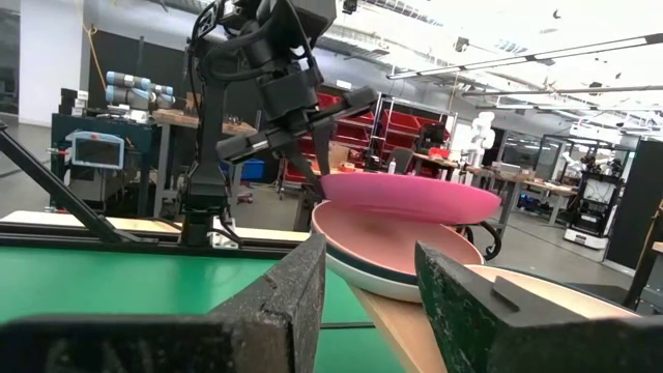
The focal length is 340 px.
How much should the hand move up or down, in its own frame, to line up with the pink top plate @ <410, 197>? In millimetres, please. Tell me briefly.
It's 57 mm down in the gripper's frame.
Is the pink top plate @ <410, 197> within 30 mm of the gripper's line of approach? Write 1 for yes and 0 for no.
0
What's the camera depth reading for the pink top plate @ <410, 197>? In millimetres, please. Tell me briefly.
It's roughly 297 mm from the lens.
